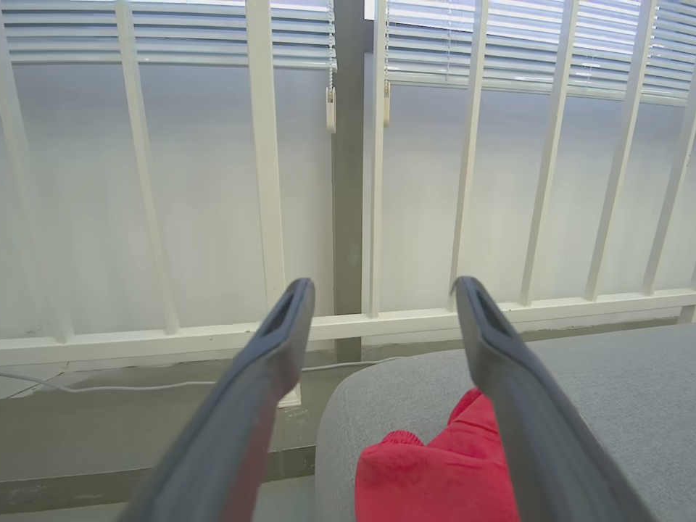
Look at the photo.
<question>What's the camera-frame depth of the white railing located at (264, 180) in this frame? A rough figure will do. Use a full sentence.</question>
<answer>The white railing located at (264, 180) has a depth from the camera of 25 in.</answer>
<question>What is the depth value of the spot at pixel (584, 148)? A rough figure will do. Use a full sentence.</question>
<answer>The picture puts the spot at pixel (584, 148) at a depth of 38 in.</answer>
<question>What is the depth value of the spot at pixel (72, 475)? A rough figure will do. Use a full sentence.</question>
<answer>The distance from the camera to the spot at pixel (72, 475) is 24 in.</answer>
